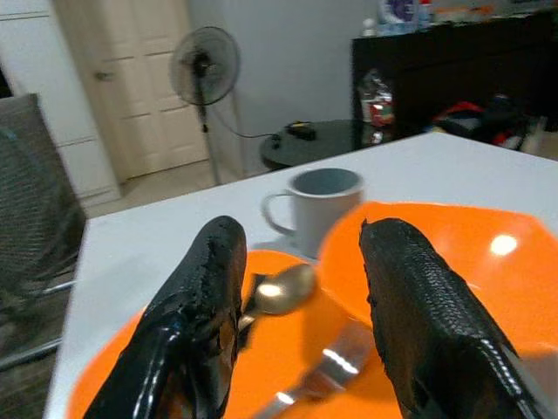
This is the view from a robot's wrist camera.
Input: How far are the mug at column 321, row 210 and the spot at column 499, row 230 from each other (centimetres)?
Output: Approximately 16.3 centimetres
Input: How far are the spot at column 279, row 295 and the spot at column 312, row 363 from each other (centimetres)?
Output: Approximately 6.7 centimetres
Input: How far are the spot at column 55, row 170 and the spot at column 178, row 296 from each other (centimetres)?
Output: Approximately 90.6 centimetres
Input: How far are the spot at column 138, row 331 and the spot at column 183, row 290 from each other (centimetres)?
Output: Approximately 1.0 centimetres
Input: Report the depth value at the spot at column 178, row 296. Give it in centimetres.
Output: Approximately 6.3 centimetres
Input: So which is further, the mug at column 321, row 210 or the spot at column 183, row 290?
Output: The mug at column 321, row 210
